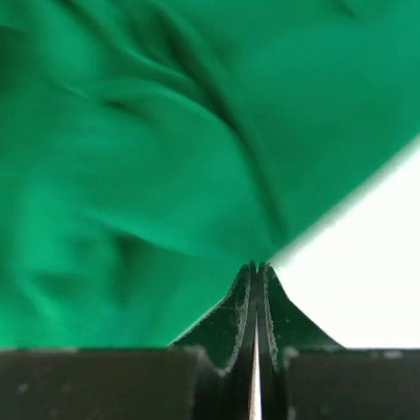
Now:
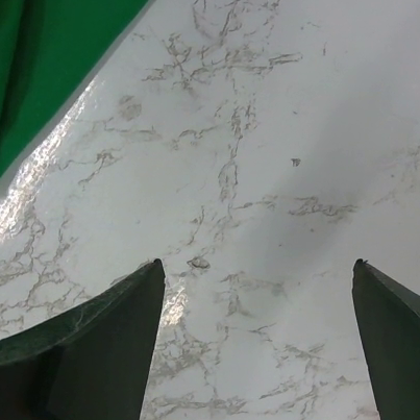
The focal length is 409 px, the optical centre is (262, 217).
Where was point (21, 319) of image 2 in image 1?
out of view
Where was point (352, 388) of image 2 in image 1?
out of view
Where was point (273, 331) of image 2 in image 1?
out of view
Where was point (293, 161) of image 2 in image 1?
hidden
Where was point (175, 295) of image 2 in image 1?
out of view
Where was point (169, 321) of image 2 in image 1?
out of view
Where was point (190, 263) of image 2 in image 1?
out of view
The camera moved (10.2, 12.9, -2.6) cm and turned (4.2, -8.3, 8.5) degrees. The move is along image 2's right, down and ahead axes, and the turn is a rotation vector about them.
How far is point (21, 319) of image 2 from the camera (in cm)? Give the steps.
Match in image 1: out of view, so can't triangulate
Depth by eye ≈ 23.7 cm
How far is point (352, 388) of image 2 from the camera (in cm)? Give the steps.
Match in image 1: out of view, so can't triangulate
Depth by eye ≈ 26.5 cm
